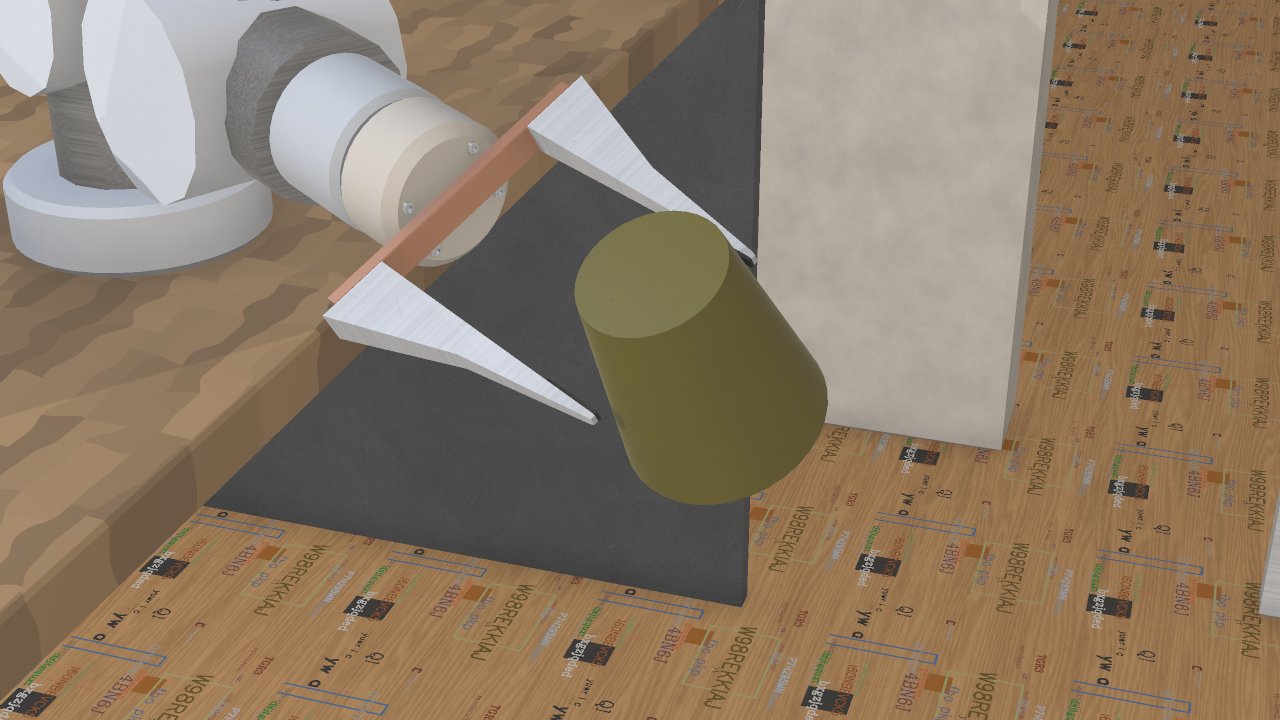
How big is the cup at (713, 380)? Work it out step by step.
True span ≈ 9.9 cm
Edges: (656, 212), (752, 494)
Span in pixels = √((752 - 656)² + (494 - 212)²) = 298 px
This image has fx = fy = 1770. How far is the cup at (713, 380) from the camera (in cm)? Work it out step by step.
Distance = focal length × true span / span in pixels = 1770 × 9.9 / 298 = 58.8 cm
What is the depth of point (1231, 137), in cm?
278.3
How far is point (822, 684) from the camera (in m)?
1.56
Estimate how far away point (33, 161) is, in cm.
86.5
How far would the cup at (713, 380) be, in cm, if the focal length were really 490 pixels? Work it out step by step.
Distance = focal length × true span / span in pixels = 490 × 9.9 / 298 = 16.3 cm
